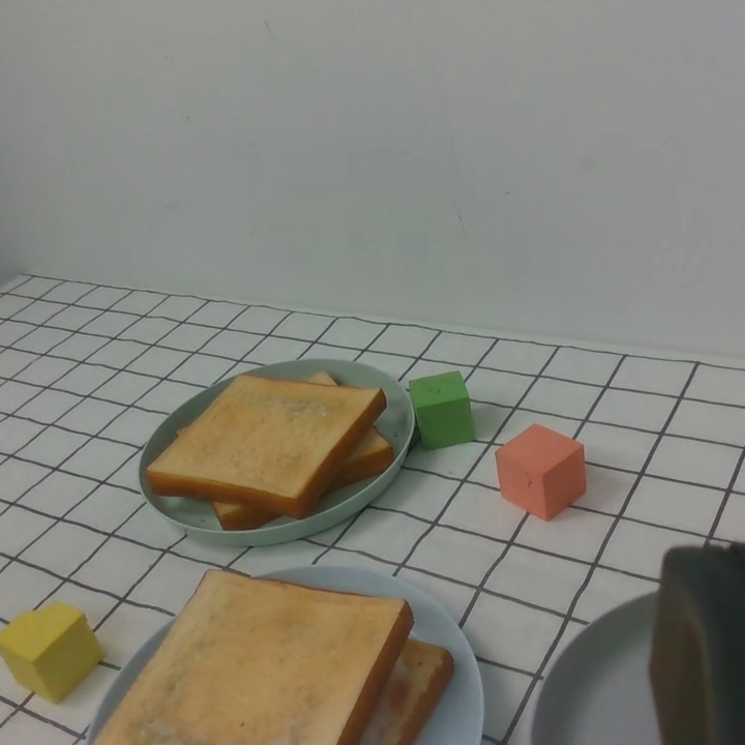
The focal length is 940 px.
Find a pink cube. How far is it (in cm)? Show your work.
Pixel: (542, 456)
Edges: (505, 497), (579, 444)
Span in pixels = √((579 − 505)² + (497 − 444)²) = 91 px
True span ≈ 5.3 cm
Distance = focal length × true span ÷ span in pixels = 940 × 5.3 ÷ 91 = 54.7 cm
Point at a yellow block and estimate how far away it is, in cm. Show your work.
Pixel: (51, 650)
Edges: (16, 678), (85, 618)
Span in pixels = √((85 − 16)² + (678 − 618)²) = 91 px
True span ≈ 4.7 cm
Distance = focal length × true span ÷ span in pixels = 940 × 4.7 ÷ 91 = 48.5 cm
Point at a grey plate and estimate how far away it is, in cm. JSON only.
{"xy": [593, 707], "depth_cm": 41.9}
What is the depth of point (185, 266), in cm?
85.0
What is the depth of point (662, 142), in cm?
55.6
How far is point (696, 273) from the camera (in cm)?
59.5
